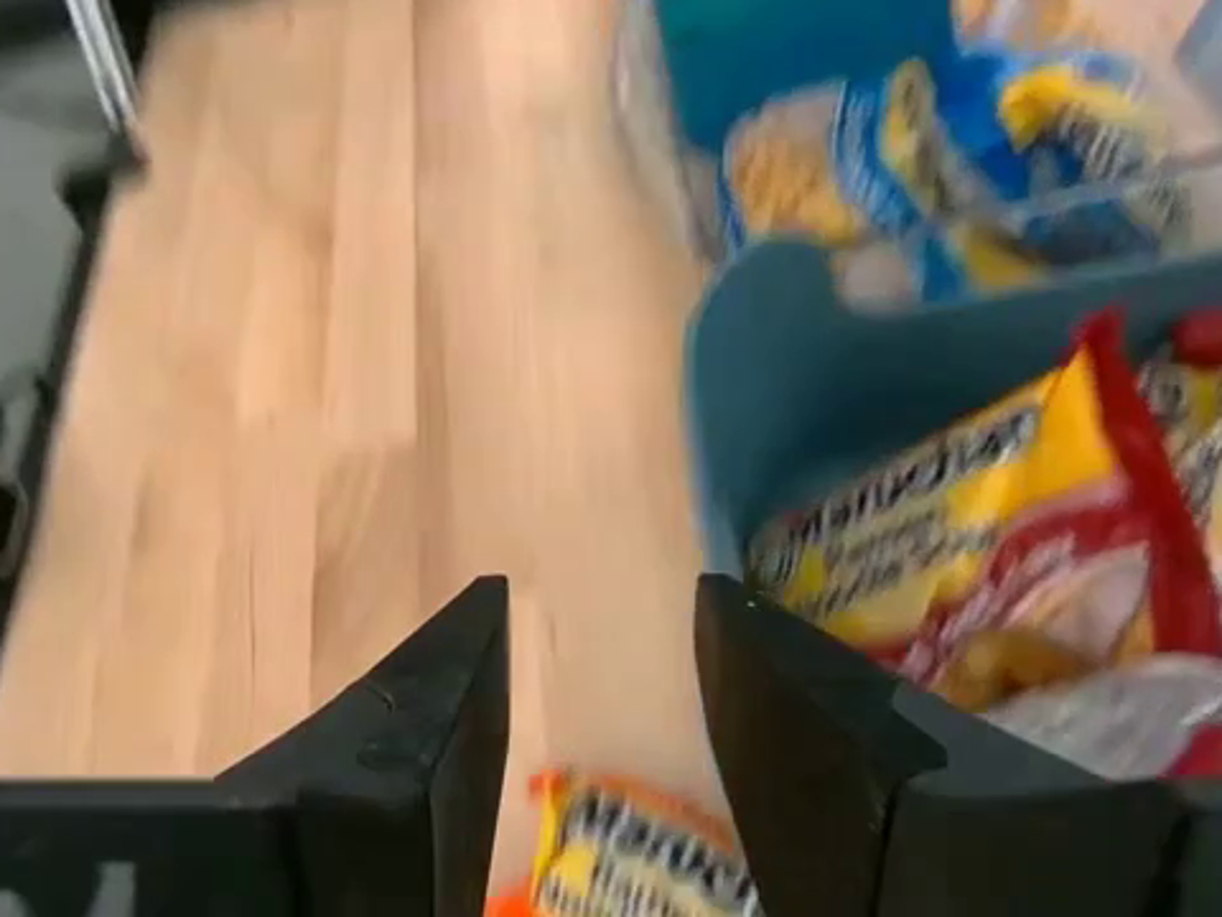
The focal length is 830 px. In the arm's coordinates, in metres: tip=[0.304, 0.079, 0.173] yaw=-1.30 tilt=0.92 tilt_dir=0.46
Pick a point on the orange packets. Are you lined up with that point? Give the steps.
Orange packets: at (617, 854)
Spot straight below the gripper: (702, 800)
Offset right in the picture ≈ -0.025 m
Offset up in the picture ≈ -0.015 m
Picture right, in the arm's axes = (cos(yaw), sin(yaw)) = (cos(-1.30), sin(-1.30)) = (0.267, -0.964)
Picture up, in the arm's axes = (-sin(yaw), cos(yaw)) = (0.964, 0.267)
Move = offset right × picture right + offset up × picture up = -0.025 × (0.267, -0.964) + (-0.015) × (0.964, 0.267) = (-0.021, 0.020) m
New position = tip + move = (0.304, 0.079) + (-0.021, 0.020) = (0.283, 0.099) m
Distance to move = √((-0.021)² + 0.020²) = 0.029 m
Lined up (within 0.02 m)? 0.029 ≥ 0.02, so no
